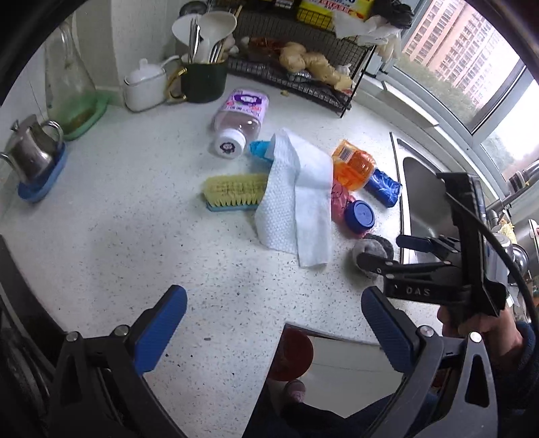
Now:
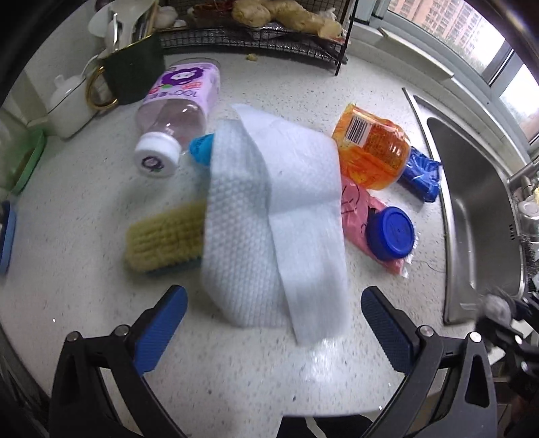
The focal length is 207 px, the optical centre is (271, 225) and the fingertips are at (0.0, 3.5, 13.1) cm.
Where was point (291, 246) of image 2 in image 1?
[303, 206]
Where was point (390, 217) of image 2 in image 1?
[359, 205]
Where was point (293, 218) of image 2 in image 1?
[306, 191]
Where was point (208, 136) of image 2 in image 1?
[261, 141]
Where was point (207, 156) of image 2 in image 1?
[261, 152]
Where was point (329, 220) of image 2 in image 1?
[324, 199]
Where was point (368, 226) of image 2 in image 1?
[345, 209]
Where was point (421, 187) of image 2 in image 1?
[384, 196]
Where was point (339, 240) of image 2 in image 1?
[328, 210]
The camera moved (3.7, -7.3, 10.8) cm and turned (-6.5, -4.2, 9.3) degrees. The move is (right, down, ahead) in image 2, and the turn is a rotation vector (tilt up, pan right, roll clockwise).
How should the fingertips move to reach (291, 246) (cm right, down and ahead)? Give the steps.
Same point in image 1: (303, 206)
Lens distortion: small
Corrected for the turn = (303, 206) rotated by (6.5, 4.2, -9.3) degrees = (314, 175)
Shift in y = 175 − 246 = -71 px
Pixels from centre = 175 − 225 = -50 px
Depth = (focal length × move down − pixels from centre × move ahead) ÷ shift = (207 × (-7.3) − (-50) × 10.8) ÷ (-71) = (-1511.1 − (-540)) ÷ (-71) = -971.1 ÷ (-71) = 13.7 cm
Right of the camera = (x − centre x) × depth ÷ focal length = (291 − 271) × 13.7 ÷ 207 = 1.3 cm
Down from the camera = (y − centre y) × depth ÷ focal length = (246 − 225) × 13.7 ÷ 207 = 1.4 cm
Offset = (right, down, depth) − fingertips = (1.3, 1.4, 13.7) − (0.0, 3.5, 13.1) = (1.3, -2.1, 0.6) cm
Between the fingers? no
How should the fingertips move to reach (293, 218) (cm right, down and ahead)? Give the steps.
Same point in image 1: (306, 191)
Lens distortion: small
Corrected for the turn = (306, 191) rotated by (6.5, 4.2, -9.3) degrees = (315, 159)
Shift in y = 159 − 218 = -59 px
Pixels from centre = 159 − 225 = -66 px
Depth = (focal length × move down − pixels from centre × move ahead) ÷ shift = (207 × (-7.3) − (-66) × 10.8) ÷ (-59) = (-1511.1 − (-712.8)) ÷ (-59) = -798.3 ÷ (-59) = 13.5 cm
Right of the camera = (x − centre x) × depth ÷ focal length = (293 − 271) × 13.5 ÷ 207 = 1.4 cm
Down from the camera = (y − centre y) × depth ÷ focal length = (218 − 225) × 13.5 ÷ 207 = -0.5 cm
Offset = (right, down, depth) − fingertips = (1.4, -0.5, 13.5) − (0.0, 3.5, 13.1) = (1.4, -4.0, 0.4) cm
Between the fingers? no
